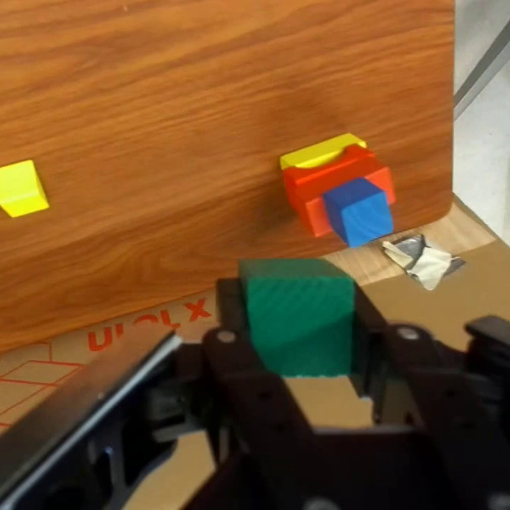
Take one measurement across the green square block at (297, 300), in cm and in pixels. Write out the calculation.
Physical size: about 3.9 cm
Endpoints: (297, 259), (297, 377)
Apparent size = 377 - 259 = 118 px
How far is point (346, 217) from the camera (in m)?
0.324
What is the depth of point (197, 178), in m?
0.425
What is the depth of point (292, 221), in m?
0.461
